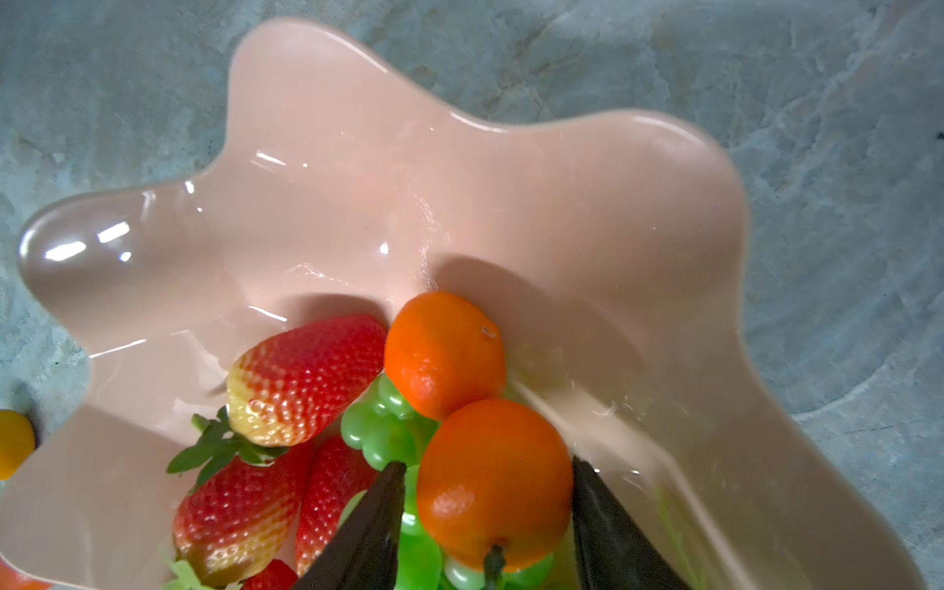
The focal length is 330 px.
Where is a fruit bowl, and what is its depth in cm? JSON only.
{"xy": [358, 153], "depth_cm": 9.7}
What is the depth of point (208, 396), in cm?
14.5
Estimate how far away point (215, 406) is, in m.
0.145
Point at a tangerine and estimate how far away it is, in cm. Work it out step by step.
Position in the image: (491, 511)
Endpoints: (416, 494), (572, 494)
Span in the image = 572 - 416 = 156 px
Actual span ≈ 4.0 cm
Depth = focal length × actual span / span in the image = 330 × 4.0 / 156 = 8.5 cm
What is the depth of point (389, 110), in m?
0.089
